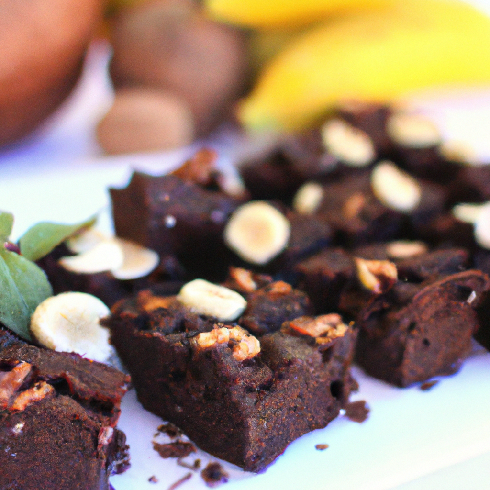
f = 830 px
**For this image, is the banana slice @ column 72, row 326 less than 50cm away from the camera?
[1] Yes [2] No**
[1]

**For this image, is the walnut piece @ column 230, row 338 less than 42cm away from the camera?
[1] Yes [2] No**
[1]

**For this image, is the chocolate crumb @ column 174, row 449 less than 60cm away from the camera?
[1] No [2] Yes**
[2]

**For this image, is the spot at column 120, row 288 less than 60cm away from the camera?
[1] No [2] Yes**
[2]

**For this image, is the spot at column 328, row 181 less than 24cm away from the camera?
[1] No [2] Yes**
[1]

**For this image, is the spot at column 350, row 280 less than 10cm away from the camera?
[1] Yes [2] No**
[2]

